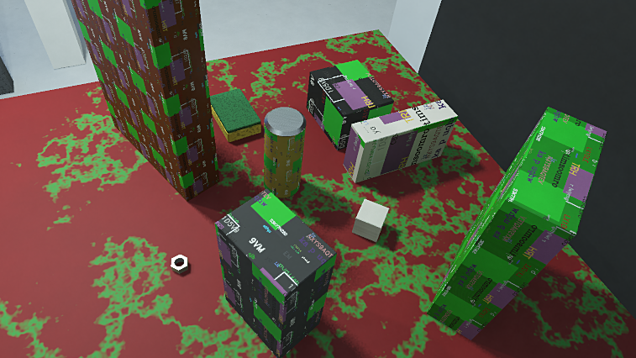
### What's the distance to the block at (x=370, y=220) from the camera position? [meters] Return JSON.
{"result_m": 0.604}

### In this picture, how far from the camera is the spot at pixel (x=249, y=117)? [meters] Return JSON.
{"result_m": 0.720}

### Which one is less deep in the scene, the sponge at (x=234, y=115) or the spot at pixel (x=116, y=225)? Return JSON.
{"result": "spot at pixel (x=116, y=225)"}

